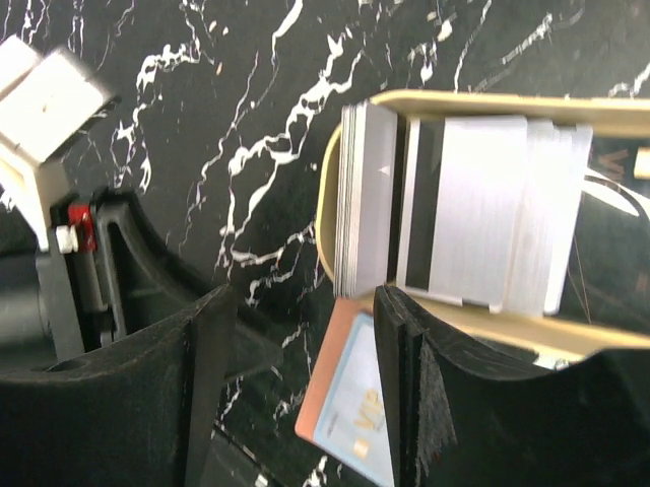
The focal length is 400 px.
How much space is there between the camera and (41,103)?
0.481 ft

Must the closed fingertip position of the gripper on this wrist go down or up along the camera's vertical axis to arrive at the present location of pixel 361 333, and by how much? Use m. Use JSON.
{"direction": "down", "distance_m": 0.033}

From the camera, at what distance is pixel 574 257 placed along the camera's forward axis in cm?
18.3

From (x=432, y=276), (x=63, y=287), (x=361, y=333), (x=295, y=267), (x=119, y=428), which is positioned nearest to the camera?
(x=119, y=428)

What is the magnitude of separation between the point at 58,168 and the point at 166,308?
2.90 inches

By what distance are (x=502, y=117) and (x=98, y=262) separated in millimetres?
187

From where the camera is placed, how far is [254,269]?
0.897ft

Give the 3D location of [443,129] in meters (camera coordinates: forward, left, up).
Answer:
(0.192, -0.057, 0.057)

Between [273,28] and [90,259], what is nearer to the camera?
[90,259]

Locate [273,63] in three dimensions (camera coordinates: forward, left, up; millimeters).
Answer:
(249, 33, 115)

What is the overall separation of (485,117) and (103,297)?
0.615 ft

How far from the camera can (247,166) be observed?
266 millimetres

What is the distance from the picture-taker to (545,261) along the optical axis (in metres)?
0.18

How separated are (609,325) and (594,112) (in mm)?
93

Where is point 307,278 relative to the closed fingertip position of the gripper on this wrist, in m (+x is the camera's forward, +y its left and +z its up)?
(0.107, 0.004, -0.003)

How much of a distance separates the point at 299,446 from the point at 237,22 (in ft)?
0.94

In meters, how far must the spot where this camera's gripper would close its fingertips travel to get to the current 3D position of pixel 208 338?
0.05

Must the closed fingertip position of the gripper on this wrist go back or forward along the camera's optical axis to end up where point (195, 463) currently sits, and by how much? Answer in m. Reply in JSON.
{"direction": "back", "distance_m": 0.051}

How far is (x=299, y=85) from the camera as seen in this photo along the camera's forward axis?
24.4 cm

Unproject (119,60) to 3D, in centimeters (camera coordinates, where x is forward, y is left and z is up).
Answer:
(30.6, 16.0, 14.5)

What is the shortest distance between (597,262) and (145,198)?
29.7 cm

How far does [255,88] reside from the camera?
0.843 feet

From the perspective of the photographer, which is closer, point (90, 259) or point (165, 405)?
point (165, 405)

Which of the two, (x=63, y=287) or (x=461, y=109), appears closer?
(x=63, y=287)

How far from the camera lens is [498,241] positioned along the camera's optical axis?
0.18m

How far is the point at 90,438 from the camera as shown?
0.182 ft

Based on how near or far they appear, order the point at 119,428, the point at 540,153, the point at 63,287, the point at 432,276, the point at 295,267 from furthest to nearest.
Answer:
the point at 295,267 > the point at 432,276 > the point at 540,153 > the point at 63,287 > the point at 119,428
